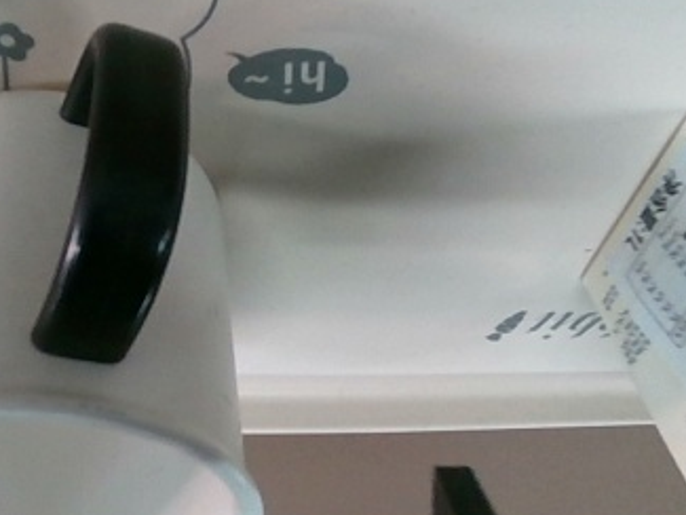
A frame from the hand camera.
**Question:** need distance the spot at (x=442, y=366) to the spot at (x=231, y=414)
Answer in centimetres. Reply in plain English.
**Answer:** Just about 14.7 centimetres.

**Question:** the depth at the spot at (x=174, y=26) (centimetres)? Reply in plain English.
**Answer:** The spot at (x=174, y=26) sits about 17.1 centimetres away.

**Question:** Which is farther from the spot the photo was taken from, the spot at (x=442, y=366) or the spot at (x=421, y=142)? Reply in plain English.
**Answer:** That's the spot at (x=442, y=366).

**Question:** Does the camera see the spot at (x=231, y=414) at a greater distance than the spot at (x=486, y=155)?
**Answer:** no

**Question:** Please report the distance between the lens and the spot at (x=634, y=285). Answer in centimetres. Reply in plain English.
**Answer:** Roughly 23.9 centimetres from the viewpoint.

